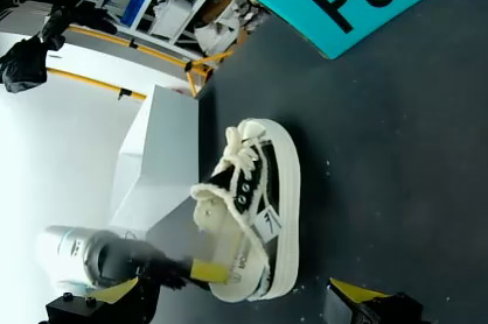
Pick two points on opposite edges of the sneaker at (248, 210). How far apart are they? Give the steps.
Physical size ≈ 13.9 cm
Edges: (194, 210), (298, 210)
Size in the image = 298 − 194 = 104 px
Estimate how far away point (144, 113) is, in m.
0.664
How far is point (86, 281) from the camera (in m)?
0.303
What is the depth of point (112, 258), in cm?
30.2
